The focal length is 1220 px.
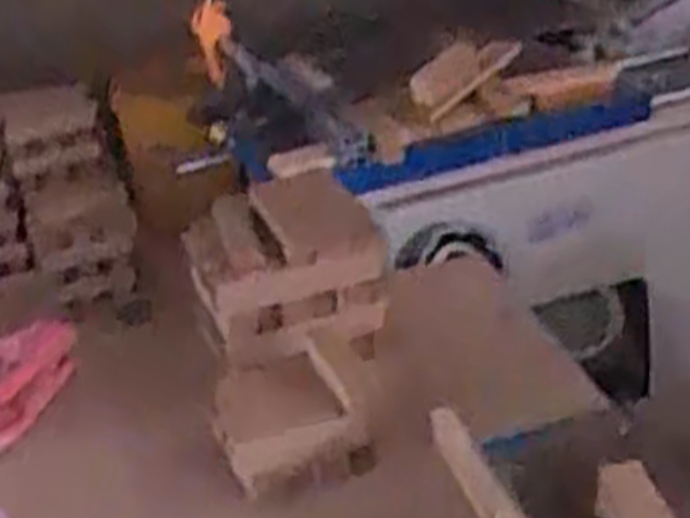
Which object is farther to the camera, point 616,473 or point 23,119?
point 23,119

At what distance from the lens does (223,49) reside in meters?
2.222

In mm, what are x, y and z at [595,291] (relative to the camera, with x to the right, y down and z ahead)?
(339, 44, 1638)

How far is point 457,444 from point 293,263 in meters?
0.313

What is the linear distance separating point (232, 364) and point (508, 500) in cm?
38.4

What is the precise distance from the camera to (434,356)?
142.0 cm

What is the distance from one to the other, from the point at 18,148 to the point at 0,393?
3.572 feet

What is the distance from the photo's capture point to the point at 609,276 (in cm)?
162.6

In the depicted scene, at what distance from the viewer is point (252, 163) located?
5.336ft

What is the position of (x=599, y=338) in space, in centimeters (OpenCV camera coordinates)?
(35.8, 11.2, 169.4)

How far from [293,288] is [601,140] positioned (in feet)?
1.955

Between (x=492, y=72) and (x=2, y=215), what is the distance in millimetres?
990

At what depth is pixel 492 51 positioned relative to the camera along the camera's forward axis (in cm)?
158.0

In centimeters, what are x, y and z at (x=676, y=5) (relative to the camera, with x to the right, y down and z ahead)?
(49.3, -37.8, 180.3)

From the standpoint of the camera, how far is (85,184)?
217.3 cm

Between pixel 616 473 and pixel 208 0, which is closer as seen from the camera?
pixel 616 473

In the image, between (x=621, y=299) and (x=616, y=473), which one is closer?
(x=616, y=473)

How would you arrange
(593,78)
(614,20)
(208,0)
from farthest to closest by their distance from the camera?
(208,0)
(614,20)
(593,78)

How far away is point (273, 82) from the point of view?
1.688m

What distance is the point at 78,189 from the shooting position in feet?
7.101

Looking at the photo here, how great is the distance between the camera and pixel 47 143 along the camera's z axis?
2193 mm

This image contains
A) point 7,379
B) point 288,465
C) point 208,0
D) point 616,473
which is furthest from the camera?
point 208,0

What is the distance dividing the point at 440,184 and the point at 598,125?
257 millimetres
